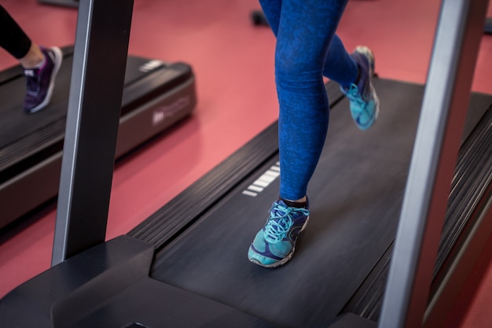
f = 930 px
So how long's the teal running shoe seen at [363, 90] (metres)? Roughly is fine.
0.24
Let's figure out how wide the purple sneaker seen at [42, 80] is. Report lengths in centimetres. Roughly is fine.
11
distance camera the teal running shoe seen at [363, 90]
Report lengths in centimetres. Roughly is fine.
269
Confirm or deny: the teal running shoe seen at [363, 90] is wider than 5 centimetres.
Yep.
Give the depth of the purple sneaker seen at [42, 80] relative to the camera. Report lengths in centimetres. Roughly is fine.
309
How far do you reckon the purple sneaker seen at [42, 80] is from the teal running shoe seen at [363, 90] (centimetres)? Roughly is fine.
109
